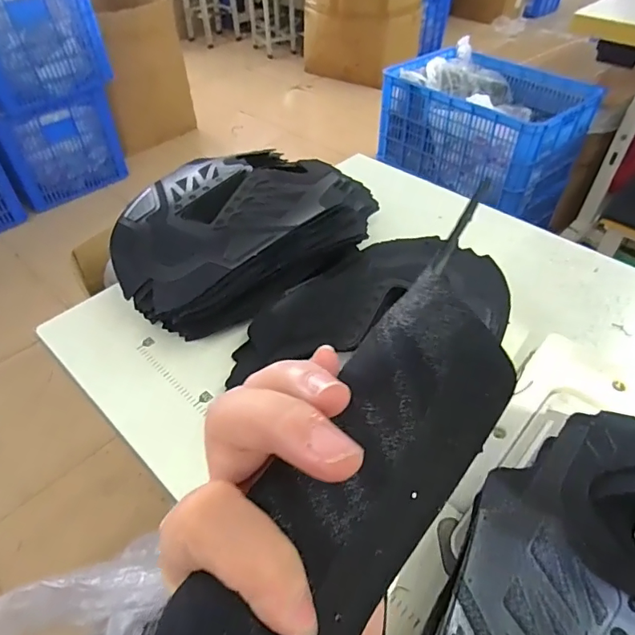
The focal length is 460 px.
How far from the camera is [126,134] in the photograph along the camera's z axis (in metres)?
2.421

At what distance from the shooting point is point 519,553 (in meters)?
0.286

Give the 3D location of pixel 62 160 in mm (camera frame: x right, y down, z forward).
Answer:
(-1107, -682, 2015)

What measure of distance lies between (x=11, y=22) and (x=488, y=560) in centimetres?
217.4

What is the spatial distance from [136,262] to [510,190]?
4.120ft

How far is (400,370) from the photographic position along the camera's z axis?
14.7cm

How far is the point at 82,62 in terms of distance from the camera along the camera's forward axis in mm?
1884

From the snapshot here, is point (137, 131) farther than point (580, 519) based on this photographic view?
Yes

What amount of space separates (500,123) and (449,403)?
1414mm

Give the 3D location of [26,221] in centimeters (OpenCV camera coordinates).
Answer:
(-126.7, -41.7, 201.5)

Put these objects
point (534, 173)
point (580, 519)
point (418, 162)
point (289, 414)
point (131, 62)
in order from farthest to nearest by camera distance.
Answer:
point (131, 62) → point (418, 162) → point (534, 173) → point (580, 519) → point (289, 414)

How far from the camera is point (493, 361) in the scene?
154 mm

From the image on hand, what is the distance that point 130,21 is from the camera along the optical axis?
2183 mm

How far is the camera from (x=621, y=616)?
249 mm

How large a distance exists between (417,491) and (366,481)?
0.016m

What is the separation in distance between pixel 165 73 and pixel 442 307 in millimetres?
2695

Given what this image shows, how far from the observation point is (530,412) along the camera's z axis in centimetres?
40.0

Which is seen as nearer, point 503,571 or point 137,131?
point 503,571

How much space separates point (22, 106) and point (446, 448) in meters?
2.228

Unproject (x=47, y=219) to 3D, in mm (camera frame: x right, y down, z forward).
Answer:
(-1154, -420, 1982)

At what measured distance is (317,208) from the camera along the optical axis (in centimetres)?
50.5

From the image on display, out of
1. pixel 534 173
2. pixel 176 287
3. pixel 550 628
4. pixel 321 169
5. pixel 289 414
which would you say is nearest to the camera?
pixel 289 414

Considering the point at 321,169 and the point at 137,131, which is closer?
the point at 321,169
